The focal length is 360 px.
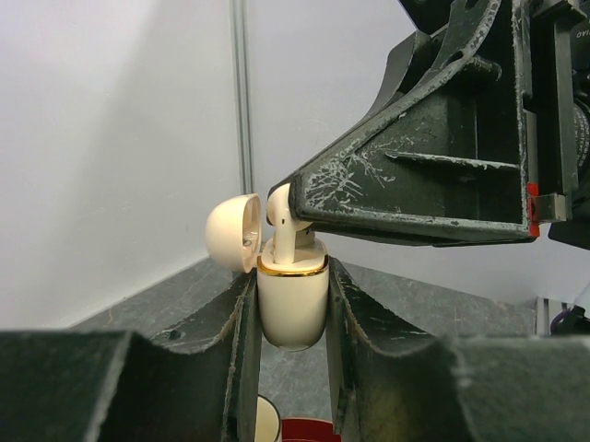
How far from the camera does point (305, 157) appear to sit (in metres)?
0.902

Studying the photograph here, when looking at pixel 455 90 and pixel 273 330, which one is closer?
pixel 273 330

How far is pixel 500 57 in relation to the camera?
0.431 ft

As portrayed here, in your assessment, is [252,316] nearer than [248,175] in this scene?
Yes

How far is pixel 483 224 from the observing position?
4.61 inches

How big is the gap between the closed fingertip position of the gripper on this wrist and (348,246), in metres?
0.750

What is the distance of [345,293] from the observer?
0.107m

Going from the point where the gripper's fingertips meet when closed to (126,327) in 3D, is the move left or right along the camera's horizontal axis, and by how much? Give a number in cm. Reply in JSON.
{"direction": "left", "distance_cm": 30.8}

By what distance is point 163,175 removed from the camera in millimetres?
793

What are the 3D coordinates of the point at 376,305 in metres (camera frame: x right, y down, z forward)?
(0.021, 0.023, 0.099)

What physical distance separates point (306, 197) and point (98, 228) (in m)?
0.704

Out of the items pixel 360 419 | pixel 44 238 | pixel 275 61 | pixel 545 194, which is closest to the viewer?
pixel 360 419

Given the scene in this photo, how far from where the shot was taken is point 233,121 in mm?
946

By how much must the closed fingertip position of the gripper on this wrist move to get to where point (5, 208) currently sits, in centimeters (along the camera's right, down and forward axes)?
(-45.8, -4.1, 40.8)

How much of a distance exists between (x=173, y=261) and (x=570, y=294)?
0.838 metres

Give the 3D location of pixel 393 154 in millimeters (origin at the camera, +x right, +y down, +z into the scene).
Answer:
(29, -22, 115)

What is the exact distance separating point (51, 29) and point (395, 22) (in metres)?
0.603

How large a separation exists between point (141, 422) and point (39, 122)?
2.283ft

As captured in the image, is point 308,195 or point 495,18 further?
point 495,18

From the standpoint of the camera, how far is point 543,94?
134 millimetres

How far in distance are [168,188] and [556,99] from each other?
784 millimetres

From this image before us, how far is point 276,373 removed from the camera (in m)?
0.531

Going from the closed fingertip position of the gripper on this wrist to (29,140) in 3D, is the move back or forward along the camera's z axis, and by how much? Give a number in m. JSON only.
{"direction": "forward", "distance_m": 0.418}

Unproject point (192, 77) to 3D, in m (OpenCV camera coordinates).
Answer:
(-0.244, -0.326, 0.808)

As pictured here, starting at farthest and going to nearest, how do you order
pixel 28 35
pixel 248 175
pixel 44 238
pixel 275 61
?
1. pixel 248 175
2. pixel 275 61
3. pixel 44 238
4. pixel 28 35

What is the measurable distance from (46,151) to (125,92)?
183 millimetres

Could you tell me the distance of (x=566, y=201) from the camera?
12.3 cm
